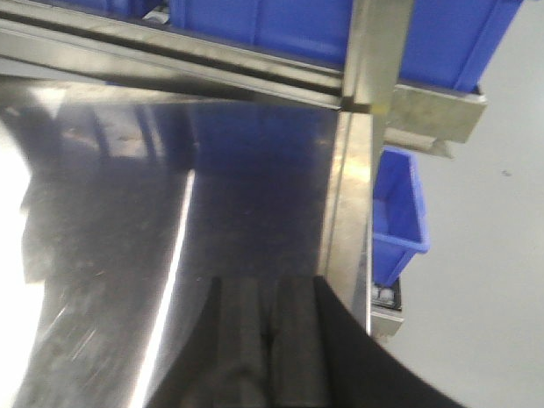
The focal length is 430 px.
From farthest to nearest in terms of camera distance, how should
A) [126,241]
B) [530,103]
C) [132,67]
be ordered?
[530,103] → [132,67] → [126,241]

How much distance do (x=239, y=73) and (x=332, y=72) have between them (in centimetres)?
12.8

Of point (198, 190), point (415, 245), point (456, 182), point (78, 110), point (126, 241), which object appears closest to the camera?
point (126, 241)

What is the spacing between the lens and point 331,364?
8.2 cm

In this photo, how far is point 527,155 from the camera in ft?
5.722

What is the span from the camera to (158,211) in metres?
0.402

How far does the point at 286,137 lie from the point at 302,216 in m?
0.129

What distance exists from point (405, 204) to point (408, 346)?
1.210ft

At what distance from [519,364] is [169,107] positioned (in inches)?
41.88

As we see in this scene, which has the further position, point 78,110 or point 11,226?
point 78,110

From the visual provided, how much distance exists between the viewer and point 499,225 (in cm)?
146.2

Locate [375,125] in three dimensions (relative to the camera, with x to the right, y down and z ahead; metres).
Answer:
(0.137, -0.103, 0.573)

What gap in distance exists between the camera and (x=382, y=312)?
1.106 m

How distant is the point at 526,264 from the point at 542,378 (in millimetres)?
368

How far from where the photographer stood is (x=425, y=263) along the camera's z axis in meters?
1.331

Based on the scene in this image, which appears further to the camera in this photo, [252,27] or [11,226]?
[252,27]

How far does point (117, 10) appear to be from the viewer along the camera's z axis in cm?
59.9

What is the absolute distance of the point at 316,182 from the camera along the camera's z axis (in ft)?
1.459

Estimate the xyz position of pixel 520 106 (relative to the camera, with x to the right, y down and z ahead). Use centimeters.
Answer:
(114.3, -45.0, 201.1)

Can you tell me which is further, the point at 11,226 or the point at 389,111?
the point at 389,111

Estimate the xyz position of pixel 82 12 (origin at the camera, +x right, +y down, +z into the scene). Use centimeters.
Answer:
(-25.8, -26.0, 58.4)

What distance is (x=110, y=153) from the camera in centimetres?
46.1

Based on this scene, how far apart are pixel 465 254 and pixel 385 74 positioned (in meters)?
1.004
